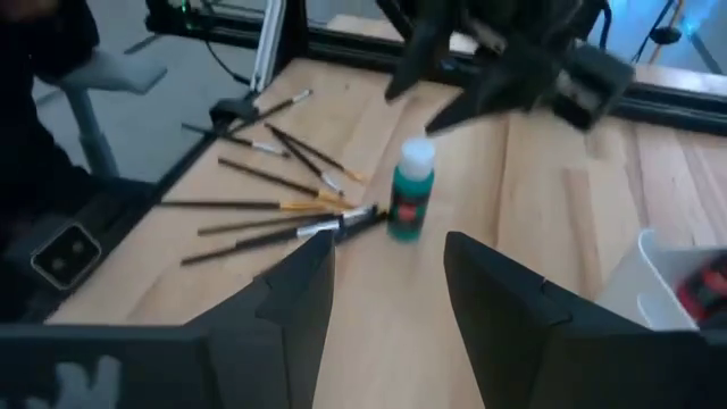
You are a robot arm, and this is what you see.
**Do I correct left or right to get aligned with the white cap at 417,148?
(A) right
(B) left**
A

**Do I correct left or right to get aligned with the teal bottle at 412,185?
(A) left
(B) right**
B

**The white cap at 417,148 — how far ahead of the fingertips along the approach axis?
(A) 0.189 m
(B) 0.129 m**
A

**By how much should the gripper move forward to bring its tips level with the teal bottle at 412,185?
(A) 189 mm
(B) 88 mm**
A

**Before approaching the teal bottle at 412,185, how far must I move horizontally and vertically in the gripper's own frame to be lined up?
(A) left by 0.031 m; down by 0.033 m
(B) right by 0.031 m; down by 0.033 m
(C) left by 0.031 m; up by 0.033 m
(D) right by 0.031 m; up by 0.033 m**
B

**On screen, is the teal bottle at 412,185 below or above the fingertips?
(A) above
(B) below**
A

